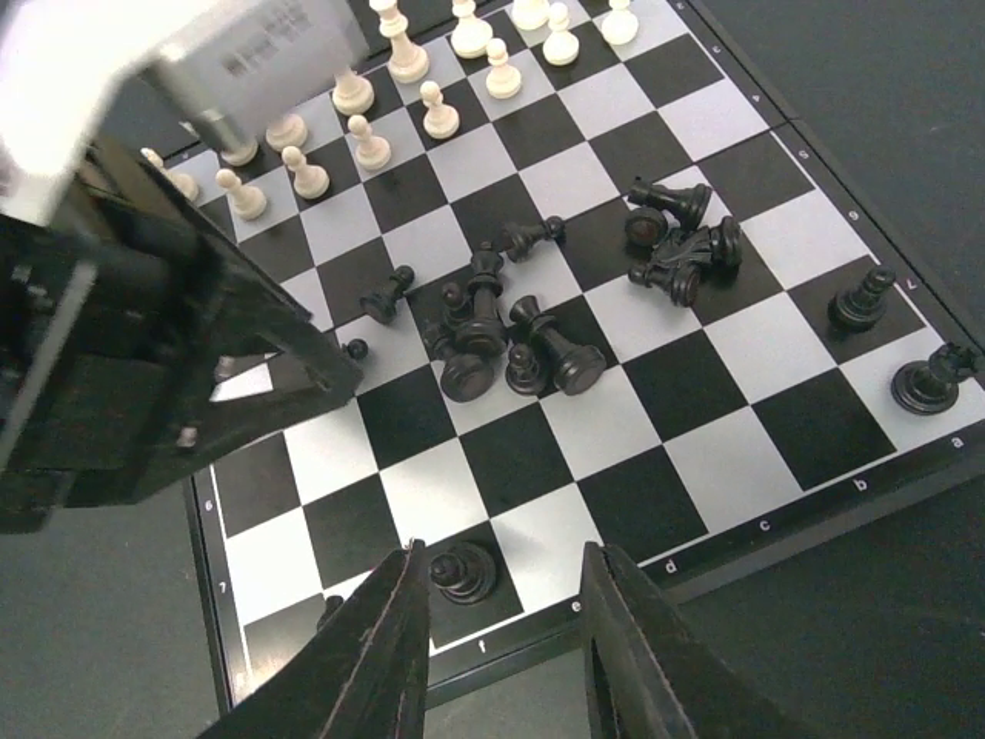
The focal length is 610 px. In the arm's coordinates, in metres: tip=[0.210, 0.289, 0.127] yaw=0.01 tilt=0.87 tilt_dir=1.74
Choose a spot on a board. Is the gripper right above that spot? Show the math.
Board: pixel (741, 434)
Where the gripper would land: (564, 602)
Error right in the image ~ 0.060 m
Error up in the image ~ 0.050 m
Image right, in the arm's axes = (cos(yaw), sin(yaw)) = (cos(0.01), sin(0.01)) = (1.000, 0.010)
Image up, in the arm's axes = (-sin(yaw), cos(yaw)) = (-0.010, 1.000)
Move = error right * image right + error up * image up = 0.060 * (1.000, 0.010) + 0.050 * (-0.010, 1.000) = (0.059, 0.051) m
Goal = tip + move = (0.210, 0.289) + (0.059, 0.051) = (0.269, 0.340) m
Length of the move = sqrt(0.059**2 + 0.051**2) = 0.078 m
Lined up (within 0.02 m)? 0.078 >= 0.02, so no
